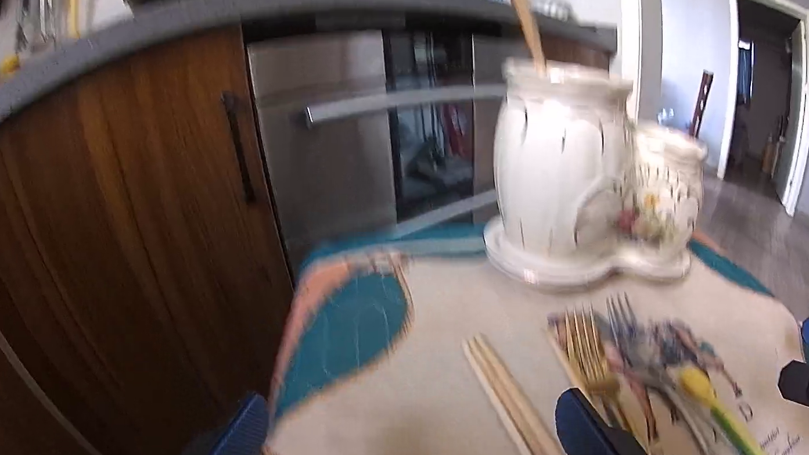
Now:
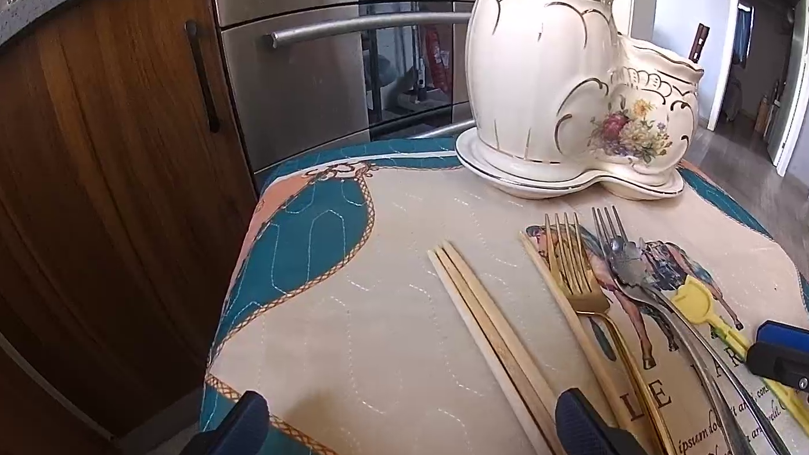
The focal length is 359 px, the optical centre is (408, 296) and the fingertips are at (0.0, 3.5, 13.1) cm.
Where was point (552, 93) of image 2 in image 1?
[573, 198]
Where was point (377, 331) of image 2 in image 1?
[420, 417]
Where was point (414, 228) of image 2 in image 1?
[449, 321]
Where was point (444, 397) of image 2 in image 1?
out of view
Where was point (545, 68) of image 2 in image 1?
[567, 175]
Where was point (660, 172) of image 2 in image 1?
[668, 256]
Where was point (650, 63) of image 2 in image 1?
[659, 155]
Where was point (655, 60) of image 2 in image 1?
[664, 152]
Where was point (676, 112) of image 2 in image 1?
[683, 201]
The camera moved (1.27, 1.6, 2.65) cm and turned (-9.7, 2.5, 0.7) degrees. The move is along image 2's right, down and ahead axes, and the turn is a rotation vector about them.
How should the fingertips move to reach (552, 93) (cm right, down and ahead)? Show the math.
Same point in image 1: (573, 198)
Lens distortion: too large to triangulate
Depth by eye ≈ 15.3 cm
Right of the camera ≈ 7.4 cm
Down from the camera ≈ -10.5 cm
Offset = (right, down, depth) − fingertips = (7.4, -10.5, 15.3) − (0.0, 3.5, 13.1) = (7.4, -14.0, 2.2) cm
Between the fingers? no
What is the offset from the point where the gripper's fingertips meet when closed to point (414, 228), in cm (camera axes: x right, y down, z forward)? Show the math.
Same point in image 1: (449, 321)
Lens distortion: small
With the camera's turn undone = (449, 321) rotated by (9.7, -2.5, -0.7) degrees = (433, 260)
Disparity in y = 260 − 228 = 32 px
Pixels from centre = 260 − 296 = -36 px
Depth = (focal length × move down − pixels from centre × move ahead) ÷ disparity = (359 × 1.6 − (-36) × 2.65) ÷ 32 = (574.4 − (-95.4)) ÷ 32 = 669.8 ÷ 32 = 20.9 cm
Right of the camera = (x − centre x) × depth ÷ focal length = (414 − 408) × 20.9 ÷ 359 = 0.3 cm
Down from the camera = (y − centre y) × depth ÷ focal length = (228 − 296) × 20.9 ÷ 359 = -4.0 cm
Offset = (right, down, depth) − fingertips = (0.3, -4.0, 20.9) − (0.0, 3.5, 13.1) = (0.3, -7.5, 7.8) cm
Between the fingers? no
